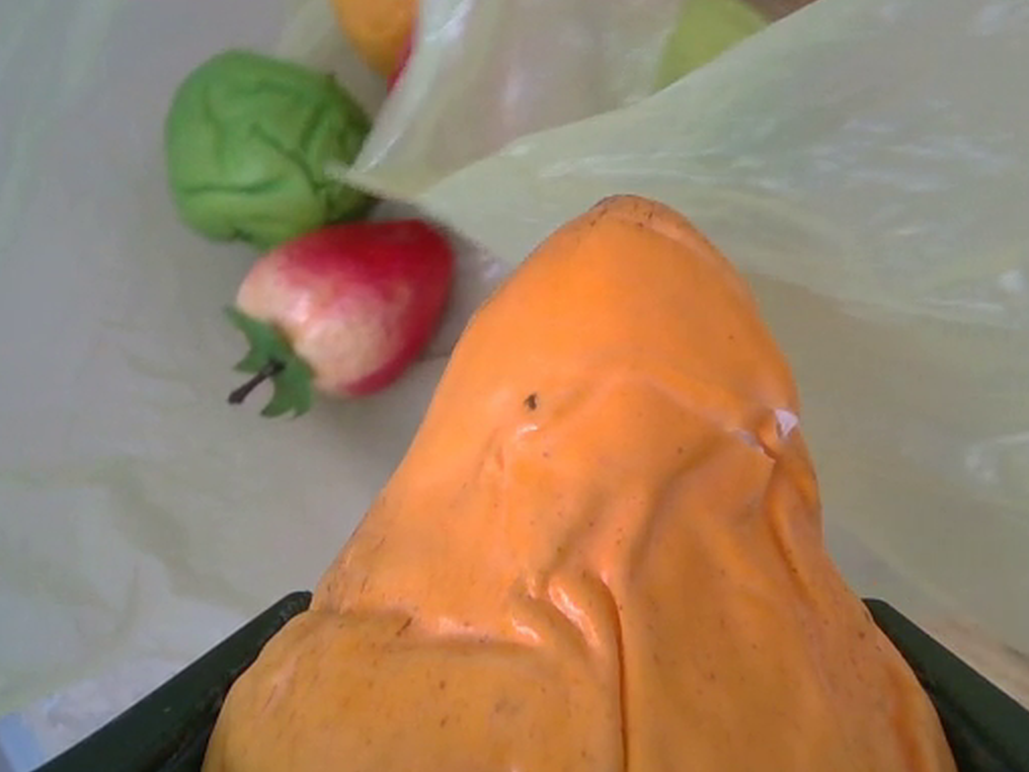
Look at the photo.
To centre the strawberry at (349, 304) by trimming the frame, which side should I trim, left or right?

Right.

Does the right side of the frame lie nearer to the green fruit at (248, 148) than the left side does?

No.

When a scanner sweeps this picture from top to bottom, does it reach the strawberry at (349, 304) later than the green fruit at (248, 148)?

Yes.

